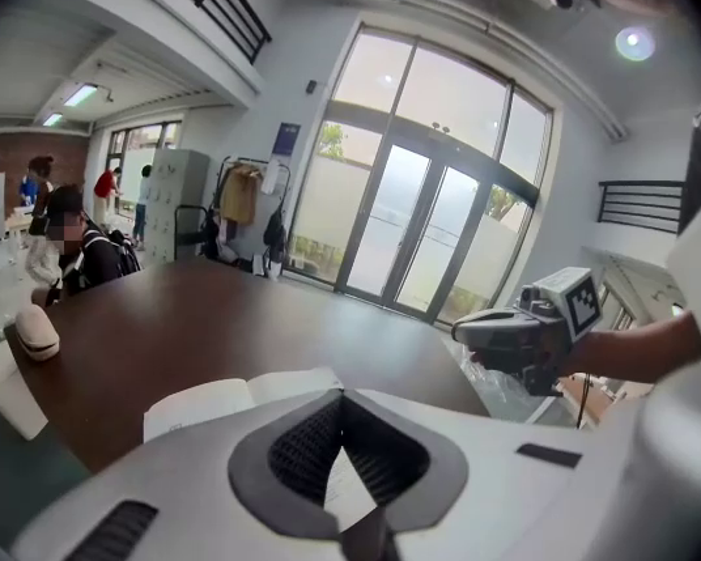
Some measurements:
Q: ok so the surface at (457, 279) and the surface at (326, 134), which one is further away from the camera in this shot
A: The surface at (457, 279)
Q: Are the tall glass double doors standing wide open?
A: No, they're closed.
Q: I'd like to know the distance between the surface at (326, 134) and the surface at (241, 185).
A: 1.43 metres
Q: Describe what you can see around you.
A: A dark brown table with open white pages on it is in front of a tall set of glass doors and windows. On the left are several people, a grey locker cabinet and a rack with clothes hanging on it. On the right, an arm reaches in with a handheld gripper that has a black-and-white square marker on it.
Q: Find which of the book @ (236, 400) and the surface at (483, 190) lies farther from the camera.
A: The surface at (483, 190)
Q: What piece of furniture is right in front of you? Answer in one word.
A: Table
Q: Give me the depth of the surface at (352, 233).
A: 2.90 metres
